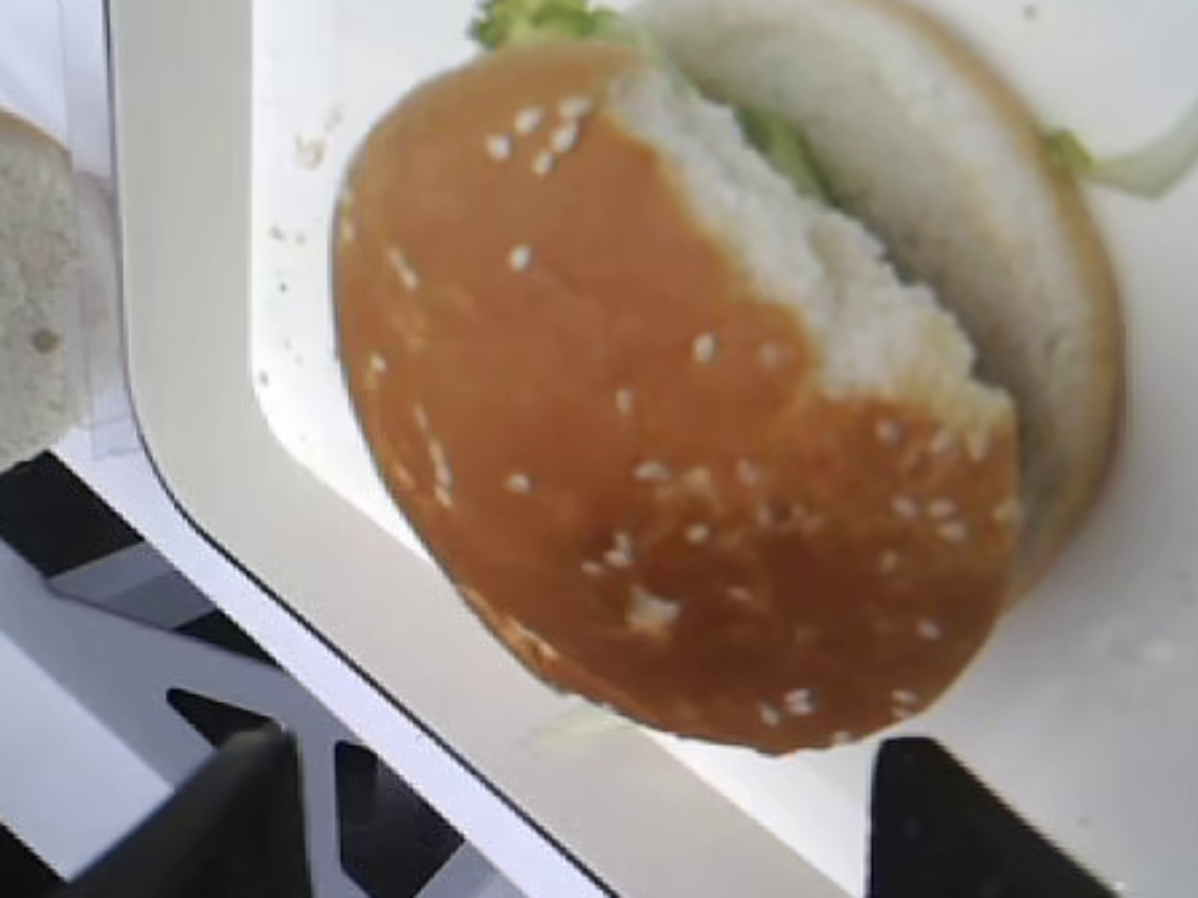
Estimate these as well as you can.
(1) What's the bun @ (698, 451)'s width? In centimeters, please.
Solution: Around 8.7 cm across.
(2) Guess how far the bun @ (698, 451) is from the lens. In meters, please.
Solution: 0.130 m from the camera.
